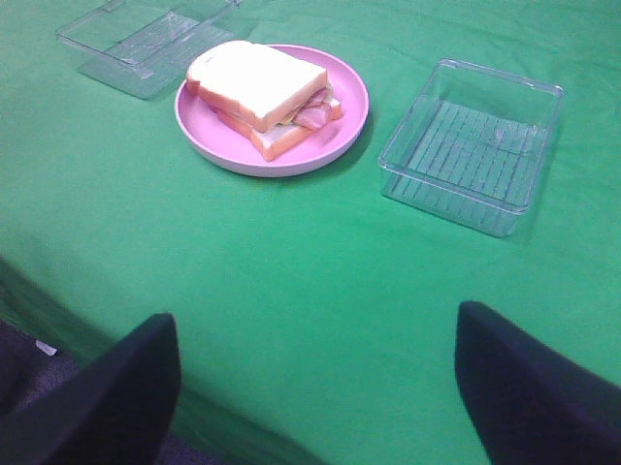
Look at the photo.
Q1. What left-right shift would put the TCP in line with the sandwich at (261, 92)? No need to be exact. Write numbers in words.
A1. Four centimetres left.

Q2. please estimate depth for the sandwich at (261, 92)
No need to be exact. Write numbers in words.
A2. Forty-nine centimetres.

